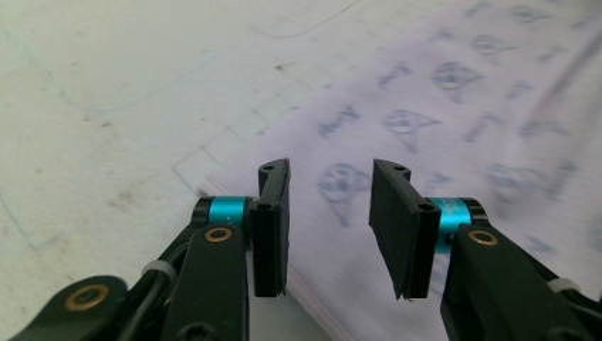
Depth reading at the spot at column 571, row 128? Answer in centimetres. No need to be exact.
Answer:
19 centimetres
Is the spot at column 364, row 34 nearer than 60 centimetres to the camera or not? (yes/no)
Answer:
Yes
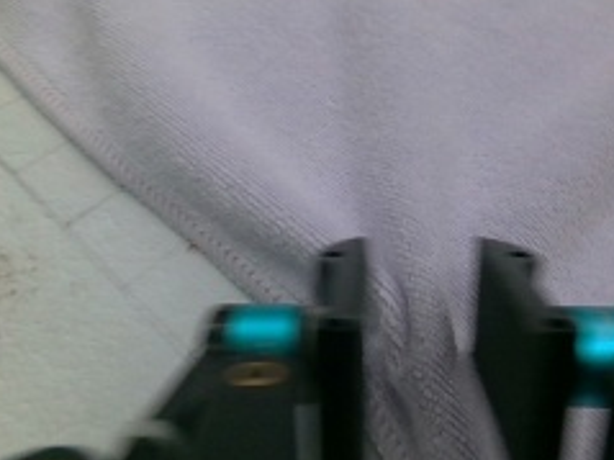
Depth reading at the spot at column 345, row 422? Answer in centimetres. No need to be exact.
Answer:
8 centimetres
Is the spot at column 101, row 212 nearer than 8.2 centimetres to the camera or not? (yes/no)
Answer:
No
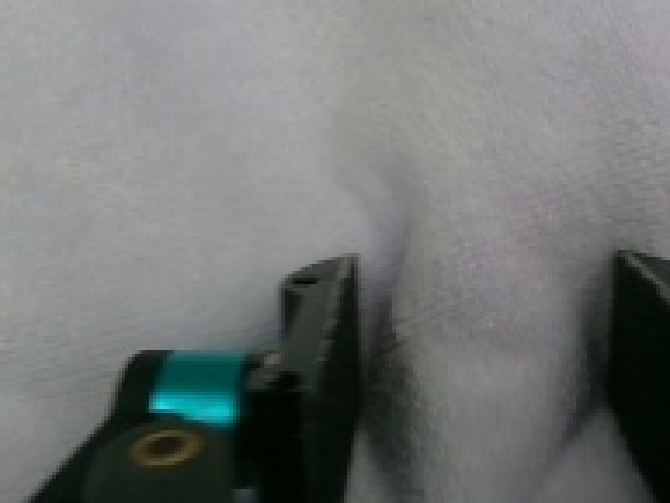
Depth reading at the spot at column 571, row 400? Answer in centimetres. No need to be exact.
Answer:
11 centimetres
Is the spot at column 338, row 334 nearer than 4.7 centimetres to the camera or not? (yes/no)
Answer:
No
